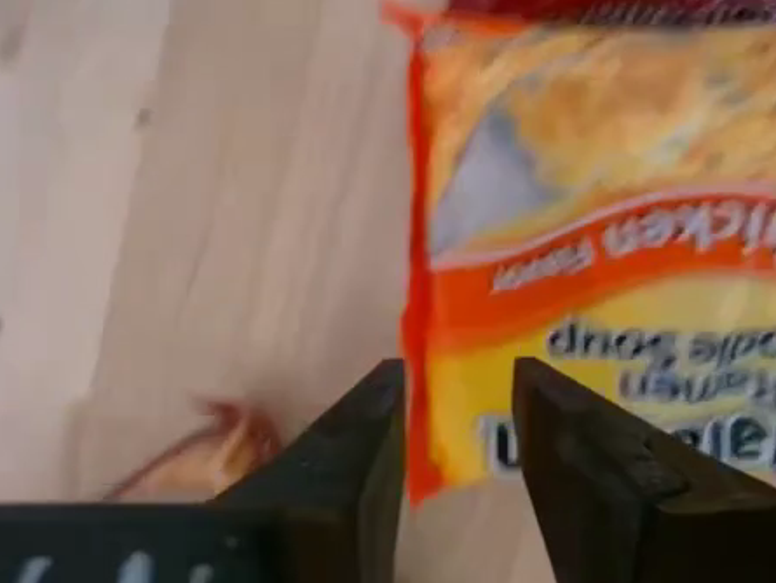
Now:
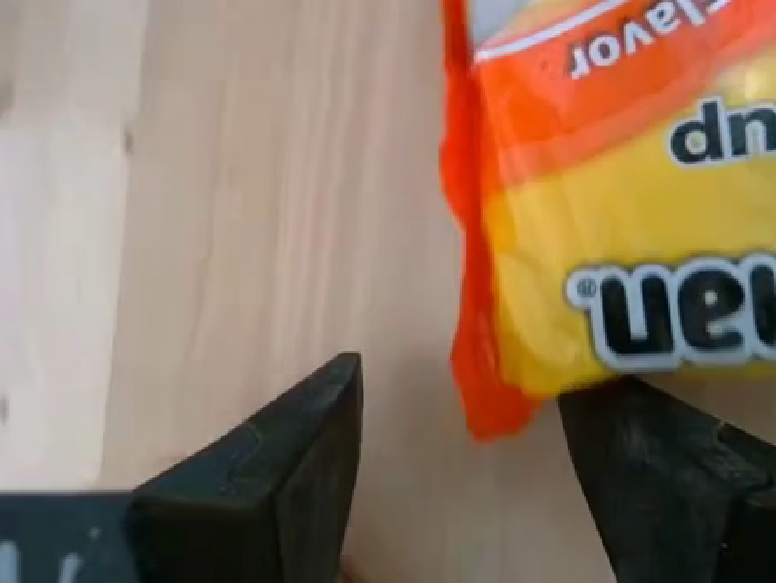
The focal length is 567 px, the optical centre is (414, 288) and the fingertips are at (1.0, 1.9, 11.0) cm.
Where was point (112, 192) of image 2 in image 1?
[123, 158]
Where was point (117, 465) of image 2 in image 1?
[108, 389]
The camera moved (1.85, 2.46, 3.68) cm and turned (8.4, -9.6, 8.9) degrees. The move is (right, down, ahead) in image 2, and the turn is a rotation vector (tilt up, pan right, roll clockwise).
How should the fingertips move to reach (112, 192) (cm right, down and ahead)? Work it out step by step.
Same point in image 1: (123, 158)
Lens distortion: small
With the camera's turn undone = (123, 158) rotated by (-8.4, 9.6, -8.9) degrees = (229, 284)
Disparity in x = 229 − 112 = 117 px
Pixels from centre = 229 − 414 = -185 px
Depth = (focal length × move right − pixels from centre × move ahead) / disparity = (567 × 1.85 − (-185) × 3.68) / 117 = (1048.95 − (-680.8)) / 117 = 1729.75 / 117 = 14.8 cm
Right of the camera = (x − centre x) × depth / focal length = (112 − 414) × 14.8 / 567 = -7.9 cm
Down from the camera = (y − centre y) × depth / focal length = (192 − 288) × 14.8 / 567 = -2.5 cm
From the fingertips = (right, down, depth) − fingertips = (-7.9, -2.5, 14.8) − (1.0, 1.9, 11.0) = (-8.9, -4.4, 3.8) cm
If I closed now, would that point be between the fingertips? no
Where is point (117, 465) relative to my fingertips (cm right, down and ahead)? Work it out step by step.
Same point in image 1: (108, 389)
Lens distortion: small
With the camera's turn undone = (108, 389) rotated by (-8.4, 9.6, -8.9) degrees = (236, 506)
Disparity in x = 236 − 117 = 119 px
Pixels from centre = 236 − 414 = -178 px
Depth = (focal length × move right − pixels from centre × move ahead) / disparity = (567 × 1.85 − (-178) × 3.68) / 119 = (1048.95 − (-655.04)) / 119 = 1703.99 / 119 = 14.3 cm
Right of the camera = (x − centre x) × depth / focal length = (117 − 414) × 14.3 / 567 = -7.5 cm
Down from the camera = (y − centre y) × depth / focal length = (465 − 288) × 14.3 / 567 = 4.5 cm
From the fingertips = (right, down, depth) − fingertips = (-7.5, 4.5, 14.3) − (1.0, 1.9, 11.0) = (-8.5, 2.6, 3.3) cm
If I closed now, would that point be between the fingertips? no
